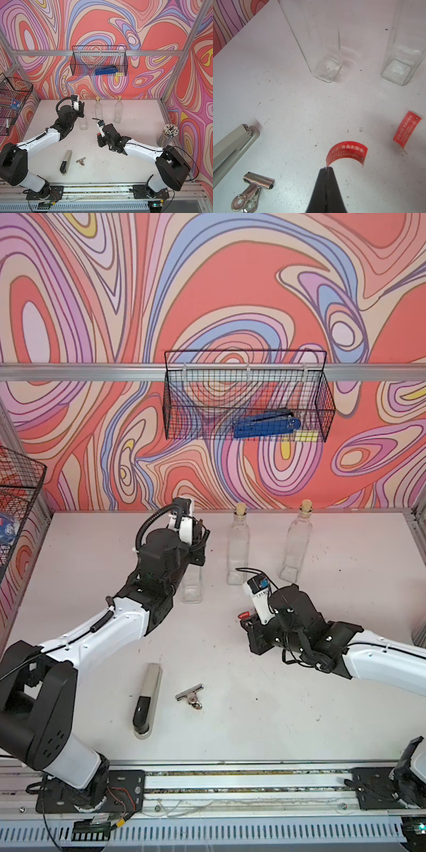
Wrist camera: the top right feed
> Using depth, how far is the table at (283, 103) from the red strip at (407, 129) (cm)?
My estimate is 26.0cm.
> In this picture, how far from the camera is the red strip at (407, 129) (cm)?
I'd estimate 20.2cm.
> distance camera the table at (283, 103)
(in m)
About 0.287m from the camera.
